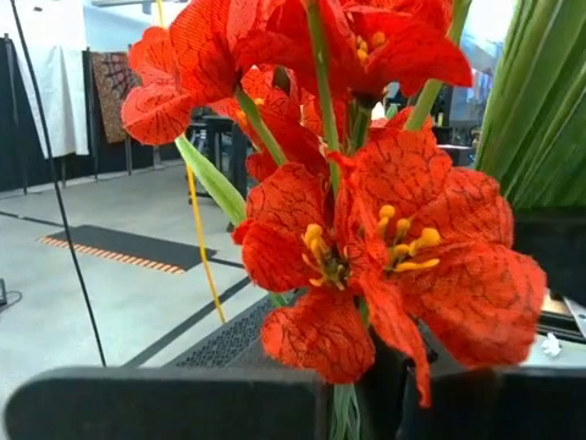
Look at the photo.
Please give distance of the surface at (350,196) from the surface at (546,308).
about 658 mm
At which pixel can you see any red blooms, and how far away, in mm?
(322,337), 70 mm
